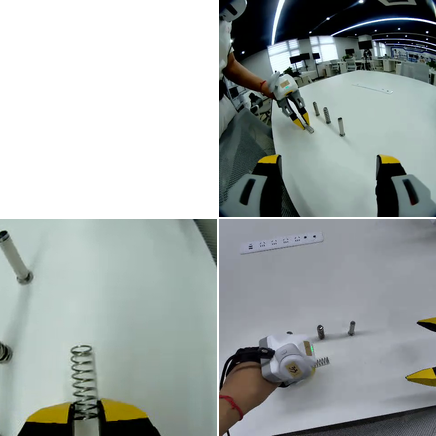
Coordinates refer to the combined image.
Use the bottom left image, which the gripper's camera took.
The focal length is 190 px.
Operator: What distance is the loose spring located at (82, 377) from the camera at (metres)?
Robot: 0.134 metres
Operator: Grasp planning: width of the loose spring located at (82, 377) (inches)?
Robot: 0.7 inches
